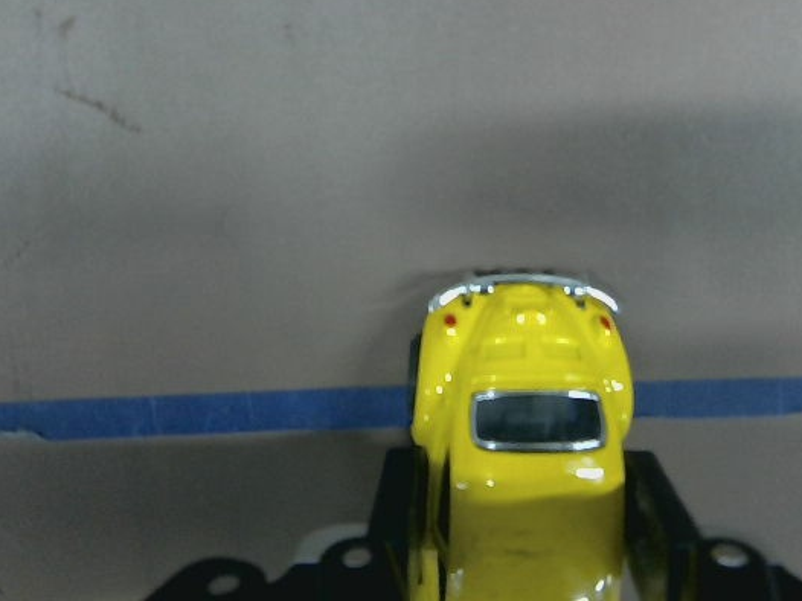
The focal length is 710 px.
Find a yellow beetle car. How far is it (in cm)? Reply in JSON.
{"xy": [522, 418], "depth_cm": 13.4}
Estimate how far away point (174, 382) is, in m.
0.168
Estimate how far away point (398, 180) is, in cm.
16.1
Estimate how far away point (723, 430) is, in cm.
18.1
